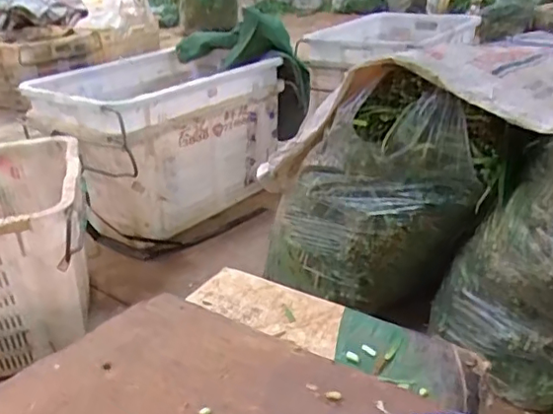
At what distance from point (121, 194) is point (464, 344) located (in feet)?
2.863

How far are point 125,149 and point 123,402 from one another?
0.908m

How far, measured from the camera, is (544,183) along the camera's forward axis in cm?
87.6

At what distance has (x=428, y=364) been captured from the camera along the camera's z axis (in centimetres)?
59.3

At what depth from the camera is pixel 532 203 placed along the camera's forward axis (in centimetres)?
86.9

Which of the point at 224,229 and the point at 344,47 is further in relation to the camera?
the point at 344,47

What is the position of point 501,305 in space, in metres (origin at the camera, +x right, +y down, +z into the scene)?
(0.369, 0.161, 0.965)

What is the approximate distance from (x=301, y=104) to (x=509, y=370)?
1092 mm

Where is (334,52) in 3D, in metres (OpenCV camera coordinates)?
(0.187, -0.501, 1.906)

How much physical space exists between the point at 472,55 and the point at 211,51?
1071 millimetres

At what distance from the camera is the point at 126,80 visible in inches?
69.06

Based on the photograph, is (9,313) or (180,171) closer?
(9,313)

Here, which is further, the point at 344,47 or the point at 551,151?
the point at 344,47

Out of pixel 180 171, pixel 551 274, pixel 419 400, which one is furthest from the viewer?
pixel 180 171

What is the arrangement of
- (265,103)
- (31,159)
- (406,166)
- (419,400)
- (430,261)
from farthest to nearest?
(265,103), (31,159), (430,261), (406,166), (419,400)

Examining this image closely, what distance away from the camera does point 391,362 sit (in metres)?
0.597

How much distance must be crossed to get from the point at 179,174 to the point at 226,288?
87.7 centimetres

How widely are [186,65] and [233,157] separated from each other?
428 mm

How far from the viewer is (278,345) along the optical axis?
23.88 inches

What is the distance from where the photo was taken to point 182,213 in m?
1.587

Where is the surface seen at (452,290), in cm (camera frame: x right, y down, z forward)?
(31.7, 15.0, 105.5)

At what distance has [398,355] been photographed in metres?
0.603

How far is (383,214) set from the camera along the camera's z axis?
3.382 ft
